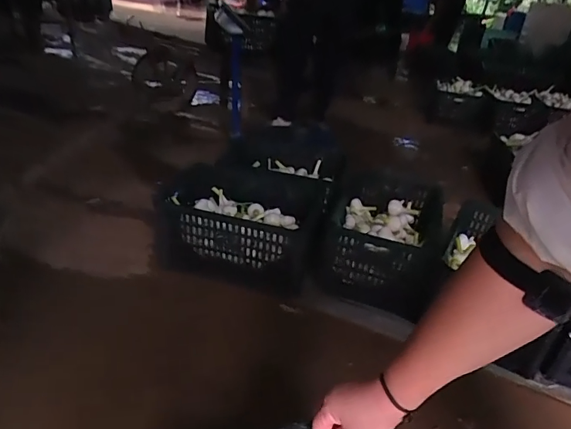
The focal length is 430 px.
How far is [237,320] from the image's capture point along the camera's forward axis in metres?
1.110

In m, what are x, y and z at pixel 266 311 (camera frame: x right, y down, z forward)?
(-0.051, 0.262, 1.142)

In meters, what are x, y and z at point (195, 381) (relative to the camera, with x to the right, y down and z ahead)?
(-0.218, 0.404, 1.024)

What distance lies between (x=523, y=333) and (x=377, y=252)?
77.3 cm

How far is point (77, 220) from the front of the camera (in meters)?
1.354

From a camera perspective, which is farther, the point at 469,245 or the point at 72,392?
the point at 469,245

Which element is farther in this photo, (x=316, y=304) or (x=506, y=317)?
(x=316, y=304)

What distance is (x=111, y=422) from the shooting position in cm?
97.1

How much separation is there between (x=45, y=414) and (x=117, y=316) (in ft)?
0.839

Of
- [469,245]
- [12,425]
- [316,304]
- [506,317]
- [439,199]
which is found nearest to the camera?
[506,317]

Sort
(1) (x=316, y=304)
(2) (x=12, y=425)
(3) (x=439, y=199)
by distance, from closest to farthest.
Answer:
(2) (x=12, y=425), (1) (x=316, y=304), (3) (x=439, y=199)

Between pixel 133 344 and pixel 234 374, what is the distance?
0.256 meters

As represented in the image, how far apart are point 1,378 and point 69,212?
0.587 m

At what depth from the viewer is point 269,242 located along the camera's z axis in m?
1.154

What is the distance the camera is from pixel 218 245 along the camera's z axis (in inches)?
47.23

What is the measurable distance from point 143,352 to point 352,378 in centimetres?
51.3

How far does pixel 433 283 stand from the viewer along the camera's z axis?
43.32 inches

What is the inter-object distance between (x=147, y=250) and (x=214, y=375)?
0.455 meters

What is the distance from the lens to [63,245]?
1.245 metres

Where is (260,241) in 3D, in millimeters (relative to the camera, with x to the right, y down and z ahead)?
(-68, 74, 1160)

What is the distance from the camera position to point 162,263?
126.5cm

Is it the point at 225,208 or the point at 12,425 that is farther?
the point at 225,208

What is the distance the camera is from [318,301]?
1.166 meters
